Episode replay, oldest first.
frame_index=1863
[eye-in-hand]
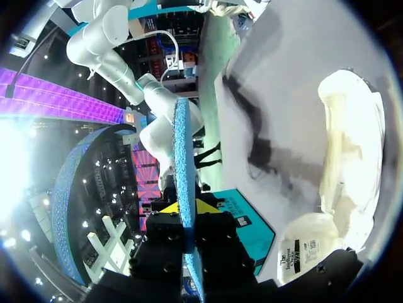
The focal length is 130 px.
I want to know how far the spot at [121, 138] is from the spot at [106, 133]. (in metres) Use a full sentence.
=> Between the spot at [121, 138] and the spot at [106, 133], the distance is 1.91 m.
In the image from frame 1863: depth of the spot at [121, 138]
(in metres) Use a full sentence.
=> Relative to the camera, the spot at [121, 138] sits at a depth of 6.06 m.
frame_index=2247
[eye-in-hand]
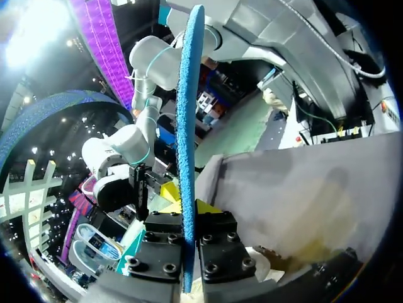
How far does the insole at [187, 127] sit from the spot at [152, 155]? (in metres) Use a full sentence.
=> The 3D distance between the spot at [152, 155] and the insole at [187, 127] comes to 0.40 m.
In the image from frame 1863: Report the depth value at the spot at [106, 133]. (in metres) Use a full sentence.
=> The camera sees the spot at [106, 133] at a depth of 4.20 m.
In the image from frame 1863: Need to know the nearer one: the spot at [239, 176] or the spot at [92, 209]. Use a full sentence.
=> Between the spot at [239, 176] and the spot at [92, 209], the one that comes first in depth is the spot at [239, 176].
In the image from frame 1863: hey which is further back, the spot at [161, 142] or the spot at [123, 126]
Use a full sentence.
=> Between the spot at [123, 126] and the spot at [161, 142], the one that lies farther from the camera is the spot at [123, 126].
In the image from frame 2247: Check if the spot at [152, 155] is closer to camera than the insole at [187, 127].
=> No.
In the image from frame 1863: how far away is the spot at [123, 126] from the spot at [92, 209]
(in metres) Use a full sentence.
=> The distance separating the spot at [92, 209] and the spot at [123, 126] is roughly 3.77 m.
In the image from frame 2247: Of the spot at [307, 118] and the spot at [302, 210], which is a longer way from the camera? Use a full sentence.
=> Of the two, the spot at [307, 118] and the spot at [302, 210], the farther is the spot at [307, 118].
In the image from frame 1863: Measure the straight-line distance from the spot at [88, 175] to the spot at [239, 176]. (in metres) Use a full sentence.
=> Measured in 3D, the distance from the spot at [88, 175] to the spot at [239, 176] is 5.28 m.
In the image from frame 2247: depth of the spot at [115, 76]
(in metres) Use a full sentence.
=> The camera is separated from the spot at [115, 76] by 3.48 m.
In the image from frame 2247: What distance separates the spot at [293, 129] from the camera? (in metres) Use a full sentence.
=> The distance from the camera to the spot at [293, 129] comes out to 0.63 m.
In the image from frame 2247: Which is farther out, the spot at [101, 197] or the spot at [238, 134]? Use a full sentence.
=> From the camera's viewpoint, the farther of the spot at [101, 197] and the spot at [238, 134] is the spot at [238, 134].
